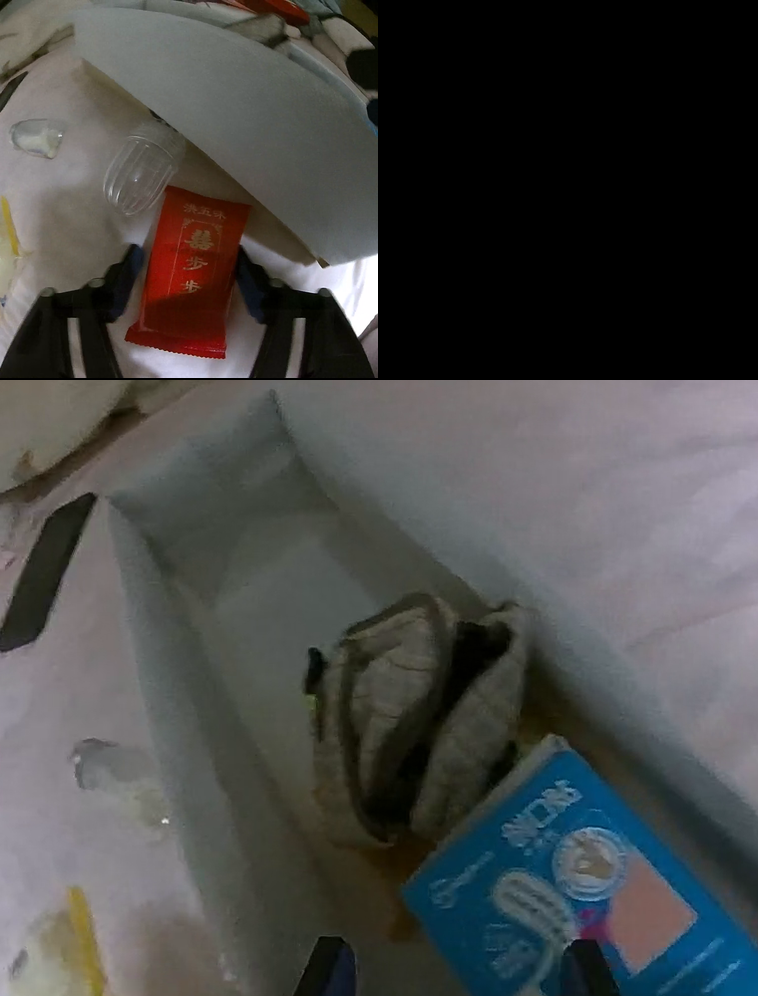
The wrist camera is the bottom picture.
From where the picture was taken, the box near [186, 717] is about 0.22 metres away.
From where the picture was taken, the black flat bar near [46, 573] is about 0.53 metres away.
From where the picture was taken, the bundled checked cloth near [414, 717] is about 0.17 metres away.
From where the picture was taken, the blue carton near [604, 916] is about 0.13 metres away.
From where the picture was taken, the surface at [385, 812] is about 0.19 metres away.
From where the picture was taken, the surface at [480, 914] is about 0.14 metres away.
